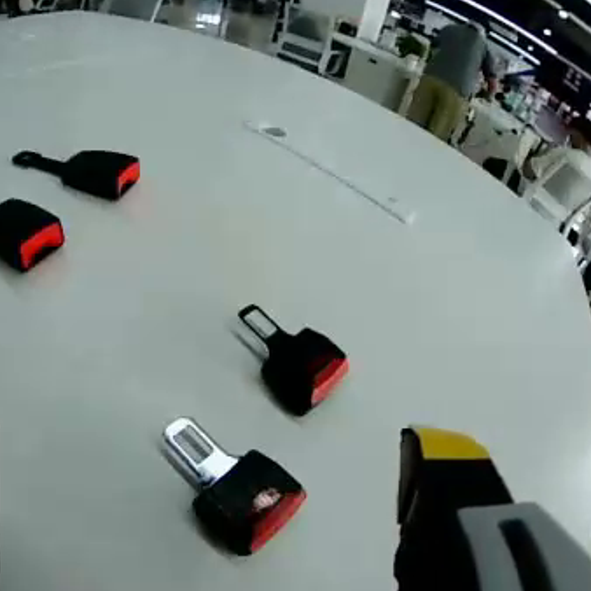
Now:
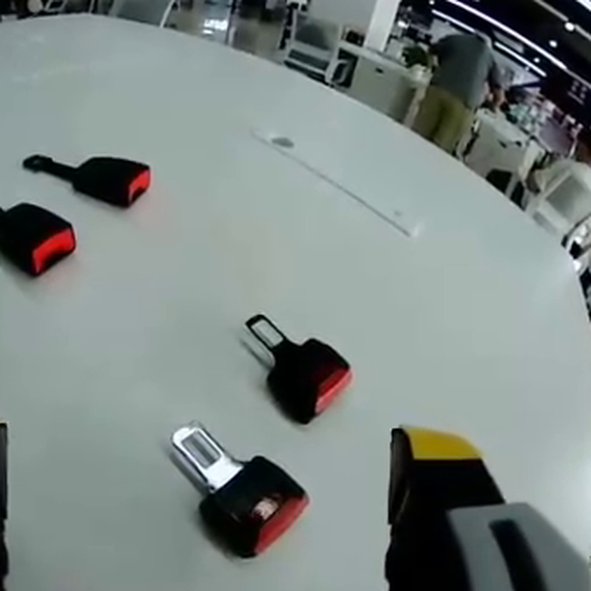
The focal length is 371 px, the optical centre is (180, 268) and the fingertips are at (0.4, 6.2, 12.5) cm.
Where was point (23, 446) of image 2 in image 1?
[14, 444]
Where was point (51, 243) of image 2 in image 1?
[39, 238]
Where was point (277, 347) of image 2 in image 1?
[270, 337]
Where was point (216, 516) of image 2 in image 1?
[209, 513]
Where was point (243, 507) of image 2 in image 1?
[238, 504]
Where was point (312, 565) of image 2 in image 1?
[310, 562]
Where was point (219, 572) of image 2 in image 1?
[214, 570]
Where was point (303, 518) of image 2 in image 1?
[300, 514]
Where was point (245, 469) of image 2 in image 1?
[240, 464]
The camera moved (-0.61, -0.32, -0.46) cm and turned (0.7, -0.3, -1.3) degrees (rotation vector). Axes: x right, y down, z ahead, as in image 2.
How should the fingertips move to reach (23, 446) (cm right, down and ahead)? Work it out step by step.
Same point in image 1: (14, 444)
Lens distortion: too large to triangulate
Depth ≈ 19.4 cm
Right of the camera ≈ -9.7 cm
Down from the camera ≈ 11.0 cm
From the fingertips = (right, down, depth) − fingertips = (-9.7, 11.0, 19.4) − (0.4, 6.2, 12.5) = (-10.1, 4.8, 6.9) cm
Is that point where the fingertips would close? no
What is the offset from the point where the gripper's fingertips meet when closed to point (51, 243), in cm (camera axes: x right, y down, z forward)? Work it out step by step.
Same point in image 1: (39, 238)
Lens distortion: small
Corrected for the turn = (39, 238) rotated by (-0.7, 0.3, 1.3) degrees = (42, 239)
Disparity in x = 42 − 51 = -9 px, too small to triangulate
Depth ≈ 28.6 cm
Right of the camera ≈ -10.4 cm
Down from the camera ≈ -2.0 cm
From the fingertips = (right, down, depth) − fingertips = (-10.4, -2.0, 28.6) − (0.4, 6.2, 12.5) = (-10.8, -8.2, 16.1) cm
Is that point where the fingertips would close? no
